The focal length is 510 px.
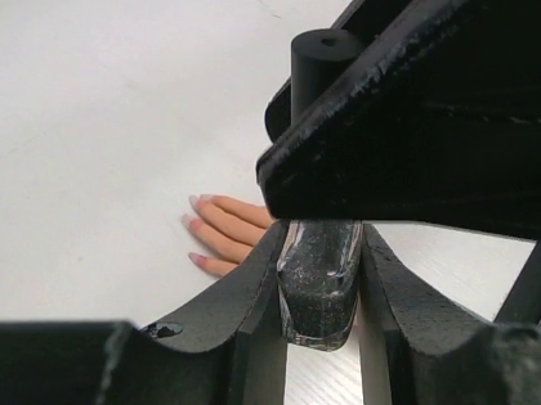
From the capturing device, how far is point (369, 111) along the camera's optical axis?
0.07 metres

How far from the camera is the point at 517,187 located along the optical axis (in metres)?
0.08

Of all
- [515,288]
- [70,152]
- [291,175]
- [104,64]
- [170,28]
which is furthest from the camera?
[170,28]

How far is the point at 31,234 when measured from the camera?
0.45 m

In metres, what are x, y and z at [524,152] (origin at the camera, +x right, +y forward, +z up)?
(0.040, 0.075, 0.008)

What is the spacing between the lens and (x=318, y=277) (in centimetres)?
11.1

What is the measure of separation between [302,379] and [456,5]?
369 mm

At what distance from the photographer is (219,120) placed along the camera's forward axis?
541mm

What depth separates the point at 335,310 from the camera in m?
0.11

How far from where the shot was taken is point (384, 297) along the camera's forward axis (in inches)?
3.58

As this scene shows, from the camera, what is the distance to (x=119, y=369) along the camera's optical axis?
3.8 centimetres

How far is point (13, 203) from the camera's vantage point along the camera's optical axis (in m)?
0.47

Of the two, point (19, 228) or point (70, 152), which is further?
point (70, 152)

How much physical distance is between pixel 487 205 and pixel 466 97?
0.02 m

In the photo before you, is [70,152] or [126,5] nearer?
[70,152]

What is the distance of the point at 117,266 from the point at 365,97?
39.9 centimetres

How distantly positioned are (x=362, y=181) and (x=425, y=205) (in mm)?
12

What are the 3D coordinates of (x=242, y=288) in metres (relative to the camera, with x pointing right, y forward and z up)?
(-0.005, 0.098, -0.016)

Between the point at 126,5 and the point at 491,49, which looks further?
the point at 126,5

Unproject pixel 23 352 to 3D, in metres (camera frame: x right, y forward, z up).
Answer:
(-0.016, 0.036, -0.010)

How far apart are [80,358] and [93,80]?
57.6 cm

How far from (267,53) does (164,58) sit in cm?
12.0

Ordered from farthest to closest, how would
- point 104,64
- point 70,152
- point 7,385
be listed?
point 104,64
point 70,152
point 7,385
